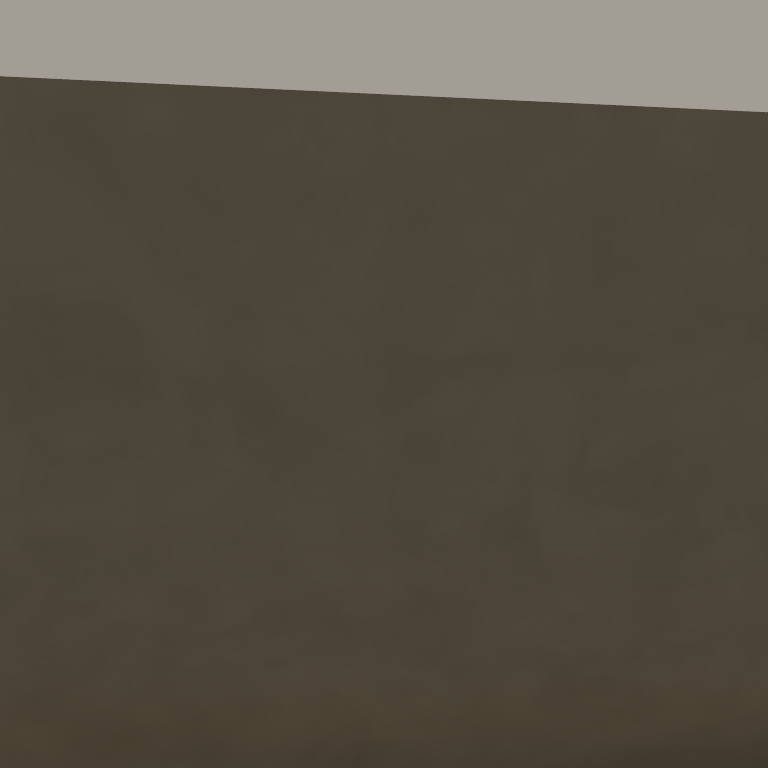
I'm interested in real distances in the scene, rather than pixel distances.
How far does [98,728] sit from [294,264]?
1.82 m

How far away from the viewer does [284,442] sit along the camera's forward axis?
180.5 cm

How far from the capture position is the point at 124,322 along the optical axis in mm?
1631

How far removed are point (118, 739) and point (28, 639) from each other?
20.95 inches

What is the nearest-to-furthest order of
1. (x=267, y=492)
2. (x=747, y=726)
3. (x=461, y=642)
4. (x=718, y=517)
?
(x=267, y=492), (x=718, y=517), (x=461, y=642), (x=747, y=726)

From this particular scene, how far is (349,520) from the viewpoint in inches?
75.97

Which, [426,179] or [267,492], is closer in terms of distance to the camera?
[426,179]

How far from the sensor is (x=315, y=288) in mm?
1631

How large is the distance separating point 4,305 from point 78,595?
0.95 m

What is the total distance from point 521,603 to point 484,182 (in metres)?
1.39

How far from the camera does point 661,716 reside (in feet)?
7.86

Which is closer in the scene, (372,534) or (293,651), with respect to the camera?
(372,534)

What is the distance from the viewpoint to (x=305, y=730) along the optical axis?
89.93 inches

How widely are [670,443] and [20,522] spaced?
1.97 m

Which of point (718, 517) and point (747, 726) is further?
point (747, 726)

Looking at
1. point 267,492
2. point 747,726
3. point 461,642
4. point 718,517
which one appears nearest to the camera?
point 267,492

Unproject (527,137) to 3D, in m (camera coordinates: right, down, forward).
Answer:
(0.351, -0.602, 1.520)

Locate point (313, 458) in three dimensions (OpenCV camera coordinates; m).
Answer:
(-0.208, 0.220, 1.833)

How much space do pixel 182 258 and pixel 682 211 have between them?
1.29 metres

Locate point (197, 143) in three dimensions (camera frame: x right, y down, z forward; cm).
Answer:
(-44.1, -56.9, 147.2)

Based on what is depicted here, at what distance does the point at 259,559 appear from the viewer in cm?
196.4

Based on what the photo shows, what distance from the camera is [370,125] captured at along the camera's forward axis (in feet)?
4.87

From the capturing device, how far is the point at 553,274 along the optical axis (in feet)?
5.46
